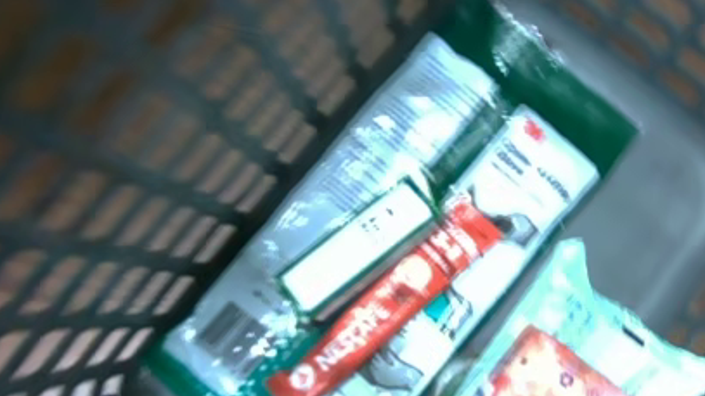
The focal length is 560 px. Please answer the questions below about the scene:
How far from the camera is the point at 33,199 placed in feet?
0.646

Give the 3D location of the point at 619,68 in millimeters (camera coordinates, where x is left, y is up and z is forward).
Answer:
(-158, 78, 319)

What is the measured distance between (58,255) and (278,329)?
13.2 centimetres

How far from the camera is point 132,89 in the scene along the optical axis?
0.200 metres

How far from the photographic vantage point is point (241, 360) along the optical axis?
0.324m

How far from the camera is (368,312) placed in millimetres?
310

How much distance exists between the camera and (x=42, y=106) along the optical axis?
0.580 ft

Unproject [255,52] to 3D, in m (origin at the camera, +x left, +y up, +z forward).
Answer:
(0.038, 0.059, 0.239)

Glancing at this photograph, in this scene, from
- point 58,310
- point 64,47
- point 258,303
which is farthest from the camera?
point 258,303

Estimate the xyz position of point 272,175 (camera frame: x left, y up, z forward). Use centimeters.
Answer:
(4.3, 1.2, 32.2)

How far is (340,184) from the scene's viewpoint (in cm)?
33.2

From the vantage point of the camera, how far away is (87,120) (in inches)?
7.61

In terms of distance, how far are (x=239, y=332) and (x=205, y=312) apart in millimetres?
23

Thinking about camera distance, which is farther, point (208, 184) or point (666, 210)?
point (666, 210)

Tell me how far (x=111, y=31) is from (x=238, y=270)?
0.176 metres

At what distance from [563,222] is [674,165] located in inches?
2.95

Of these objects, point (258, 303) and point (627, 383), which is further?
point (258, 303)

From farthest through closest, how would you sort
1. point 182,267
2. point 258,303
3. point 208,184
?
point 258,303, point 182,267, point 208,184

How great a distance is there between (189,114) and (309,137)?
4.00 inches

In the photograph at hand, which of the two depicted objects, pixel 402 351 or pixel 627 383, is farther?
pixel 402 351

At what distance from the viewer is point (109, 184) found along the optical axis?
0.725ft

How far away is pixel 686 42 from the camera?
267 millimetres

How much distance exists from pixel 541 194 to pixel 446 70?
94 mm
